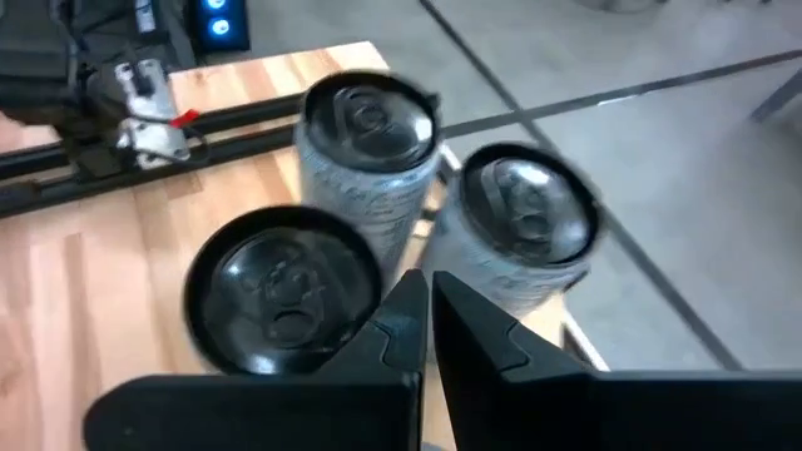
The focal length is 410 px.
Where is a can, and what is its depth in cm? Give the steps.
Position in the image: (369, 124)
Edges: (295, 144), (427, 194)
Size in pixels = sqrt((427 - 295)^2 + (194 - 144)^2) = 141 px
Physical size: about 5.2 cm
Distance = focal length * physical size / size in pixels = 410 * 5.2 / 141 = 15.1 cm
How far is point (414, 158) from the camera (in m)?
0.148
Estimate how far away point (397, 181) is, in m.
0.143
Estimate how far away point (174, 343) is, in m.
0.381
